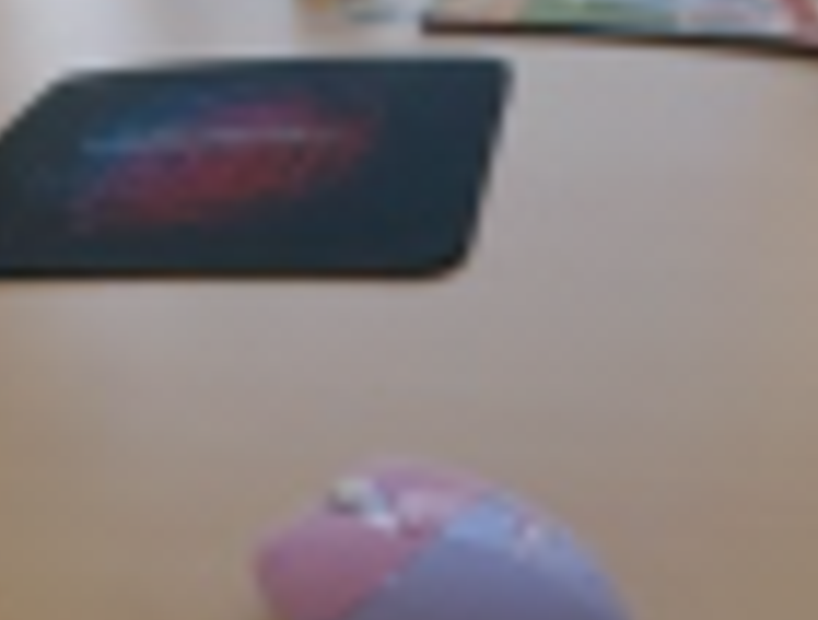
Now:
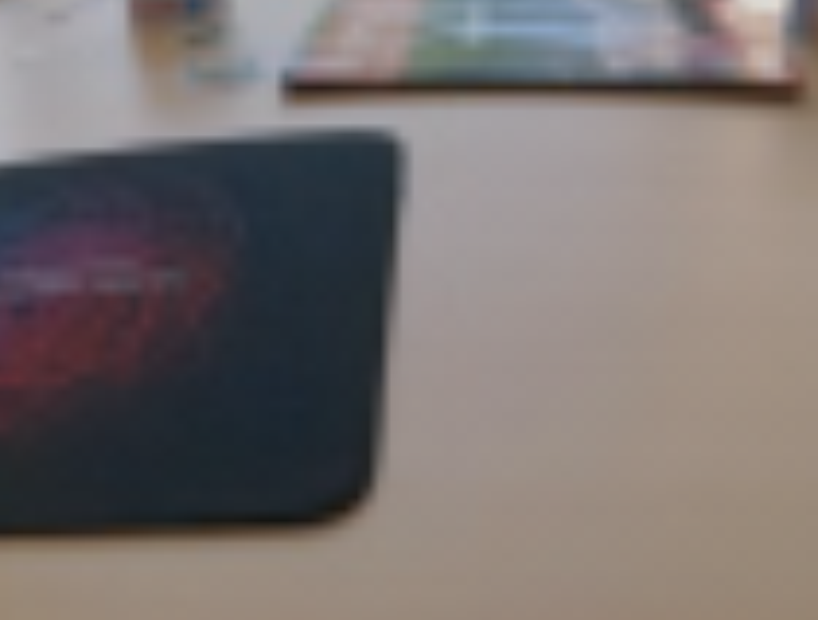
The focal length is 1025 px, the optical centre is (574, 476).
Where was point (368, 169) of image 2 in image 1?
[481, 78]
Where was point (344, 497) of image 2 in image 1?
[445, 259]
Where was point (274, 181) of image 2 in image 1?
[410, 84]
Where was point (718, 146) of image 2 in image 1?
[758, 84]
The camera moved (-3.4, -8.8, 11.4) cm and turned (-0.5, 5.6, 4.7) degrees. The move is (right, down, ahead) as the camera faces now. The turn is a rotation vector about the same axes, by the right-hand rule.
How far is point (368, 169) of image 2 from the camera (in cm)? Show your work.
In image 1: (481, 78)
Lens distortion: too large to triangulate
Estimated depth ~ 42.4 cm
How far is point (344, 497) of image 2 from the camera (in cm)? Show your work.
In image 1: (445, 259)
Lens distortion: small
Corrected for the turn = (445, 259) rotated by (0.5, -5.6, -4.7) degrees = (323, 261)
Disparity in y = 261 - 497 = -236 px
Pixels from centre = 261 - 476 = -215 px
Depth = (focal length * move down - pixels from centre * move ahead) / disparity = (1025 * (-8.8) - (-215) * 11.4) / (-236) = (-9020 - (-2451)) / (-236) = -6569 / (-236) = 27.8 cm
